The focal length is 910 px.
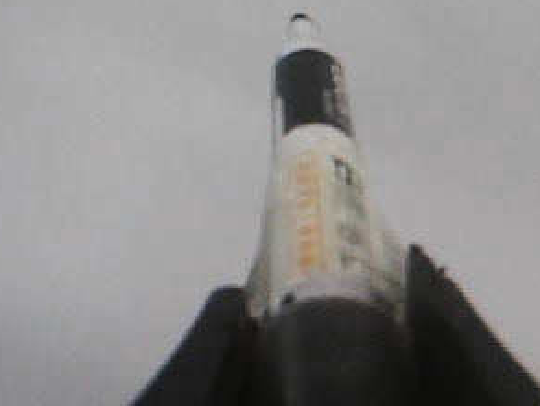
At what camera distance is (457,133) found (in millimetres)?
290

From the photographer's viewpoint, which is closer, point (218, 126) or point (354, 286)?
point (354, 286)

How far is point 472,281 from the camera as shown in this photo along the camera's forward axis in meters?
0.31

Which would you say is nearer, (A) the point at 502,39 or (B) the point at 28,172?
(A) the point at 502,39

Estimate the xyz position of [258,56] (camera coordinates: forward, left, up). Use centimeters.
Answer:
(30.6, 0.4, 5.0)

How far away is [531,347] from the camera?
1.026ft

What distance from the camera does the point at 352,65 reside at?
29.4 cm

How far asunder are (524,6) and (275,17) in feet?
0.27

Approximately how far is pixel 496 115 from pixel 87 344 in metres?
0.20

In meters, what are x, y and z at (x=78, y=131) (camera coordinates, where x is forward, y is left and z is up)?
(0.348, 0.072, 0.027)

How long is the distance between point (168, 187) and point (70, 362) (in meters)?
0.10

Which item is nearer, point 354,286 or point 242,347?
point 242,347

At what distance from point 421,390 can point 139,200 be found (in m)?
0.27

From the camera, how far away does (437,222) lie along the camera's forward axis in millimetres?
306

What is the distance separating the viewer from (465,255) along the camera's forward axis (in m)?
0.31

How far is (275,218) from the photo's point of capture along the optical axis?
13.9 cm

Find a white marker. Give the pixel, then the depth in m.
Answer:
(317,202), 0.138 m

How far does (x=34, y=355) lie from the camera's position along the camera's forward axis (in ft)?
1.33
